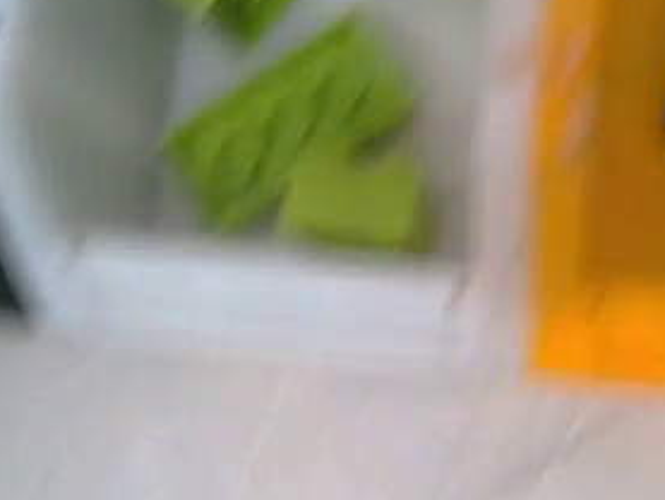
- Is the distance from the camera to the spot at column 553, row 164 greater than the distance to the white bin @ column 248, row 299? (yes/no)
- No.
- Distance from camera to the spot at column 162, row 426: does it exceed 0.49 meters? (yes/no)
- No.
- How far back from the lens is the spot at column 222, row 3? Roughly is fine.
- Looks like 25 centimeters.
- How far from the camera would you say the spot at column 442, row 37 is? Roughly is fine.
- Its depth is about 26 centimeters.
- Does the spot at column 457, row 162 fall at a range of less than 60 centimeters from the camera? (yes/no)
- Yes.
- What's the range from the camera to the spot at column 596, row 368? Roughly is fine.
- 20 centimeters or so.
